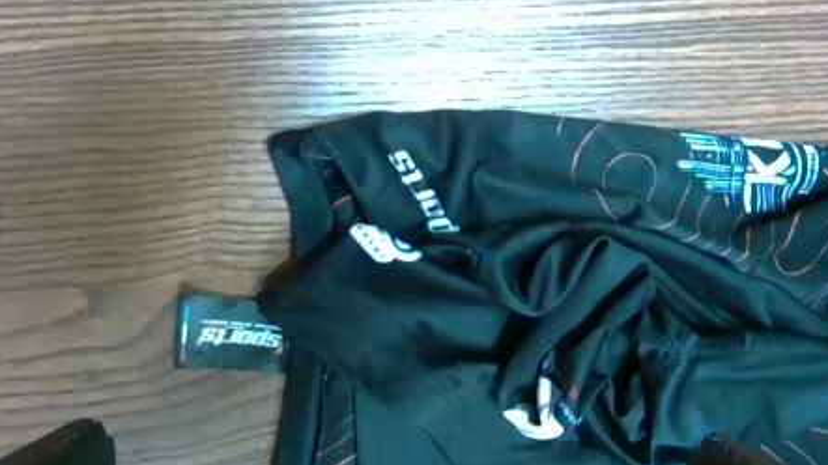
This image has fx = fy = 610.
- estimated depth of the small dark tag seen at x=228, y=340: 24.5 cm
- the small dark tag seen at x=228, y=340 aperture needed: 2.9 cm
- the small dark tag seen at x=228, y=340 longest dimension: 4.1 cm
